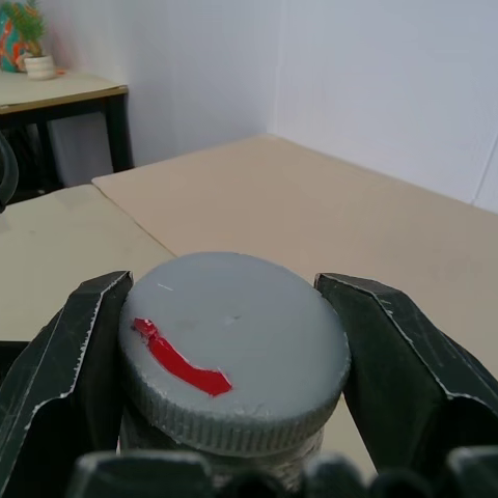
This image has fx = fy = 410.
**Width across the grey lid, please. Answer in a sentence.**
The grey lid is roughly 1.7 inches across.

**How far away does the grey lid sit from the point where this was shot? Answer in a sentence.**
The z-distance from the camera to the grey lid is 3.2 inches.

